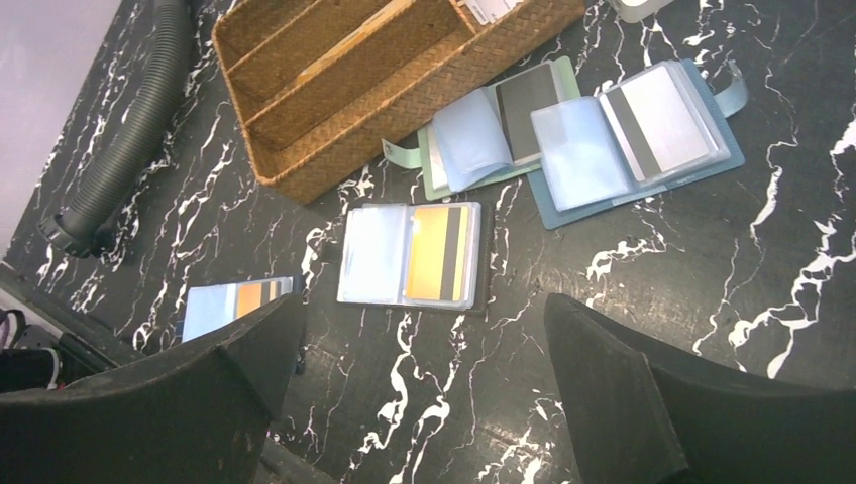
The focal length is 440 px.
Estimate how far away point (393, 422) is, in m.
0.39
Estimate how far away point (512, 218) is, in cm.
39.6
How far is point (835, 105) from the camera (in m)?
0.32
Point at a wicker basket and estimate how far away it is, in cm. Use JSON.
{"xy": [316, 118], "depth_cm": 49.0}
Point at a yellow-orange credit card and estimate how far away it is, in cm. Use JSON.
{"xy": [441, 222], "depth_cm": 40.5}
